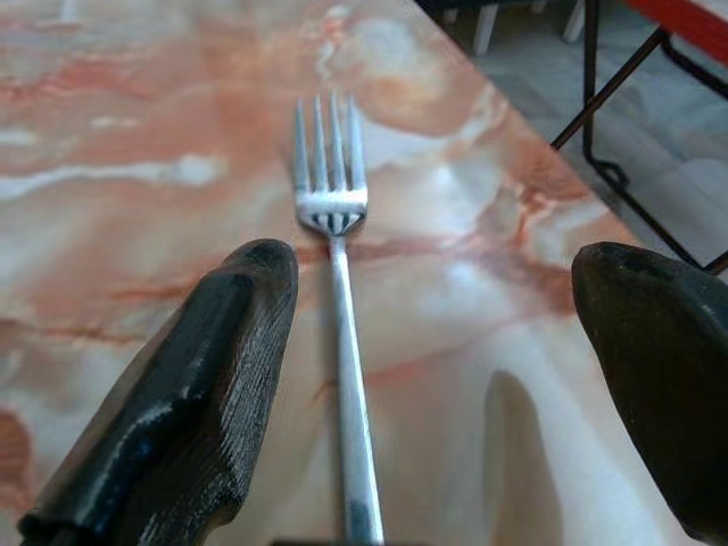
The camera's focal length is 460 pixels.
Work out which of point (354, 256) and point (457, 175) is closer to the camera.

Should be point (354, 256).

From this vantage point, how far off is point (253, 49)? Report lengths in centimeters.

Around 21.6 centimeters.

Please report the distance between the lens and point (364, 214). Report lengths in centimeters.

15.0 centimeters from the camera.

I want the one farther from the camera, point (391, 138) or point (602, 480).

Point (391, 138), it's more distant.

